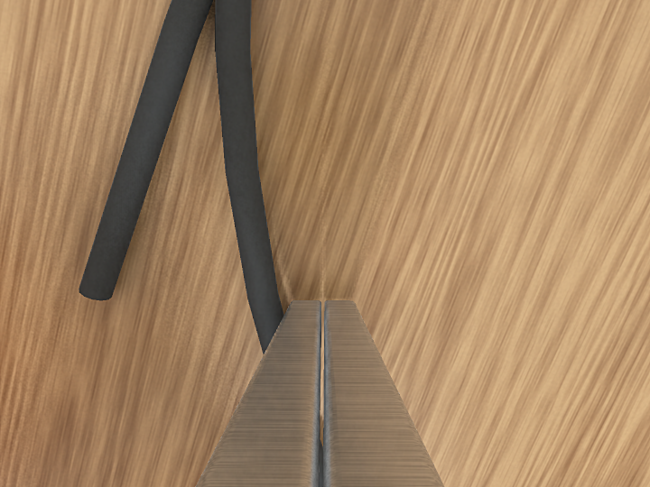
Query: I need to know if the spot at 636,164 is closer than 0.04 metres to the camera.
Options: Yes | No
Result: No
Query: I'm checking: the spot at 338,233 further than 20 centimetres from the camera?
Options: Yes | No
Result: No
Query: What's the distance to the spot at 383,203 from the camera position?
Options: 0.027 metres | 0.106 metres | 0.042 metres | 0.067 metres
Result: 0.106 metres
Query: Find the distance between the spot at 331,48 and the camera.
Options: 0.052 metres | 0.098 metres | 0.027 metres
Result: 0.098 metres
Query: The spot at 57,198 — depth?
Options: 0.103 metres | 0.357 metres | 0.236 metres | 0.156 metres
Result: 0.103 metres
